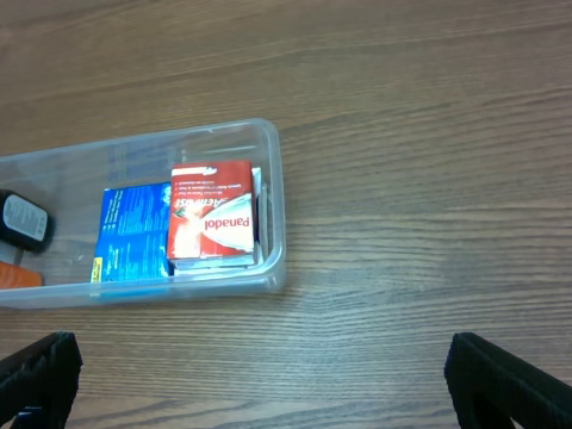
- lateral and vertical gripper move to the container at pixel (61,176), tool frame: 7.9 in left and 2.2 in down
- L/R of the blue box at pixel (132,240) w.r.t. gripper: left
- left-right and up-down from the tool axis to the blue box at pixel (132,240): 4.7 in left and 4.1 in down
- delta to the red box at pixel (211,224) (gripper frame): 1.6 in left, 2.8 in down and 8.5 in forward
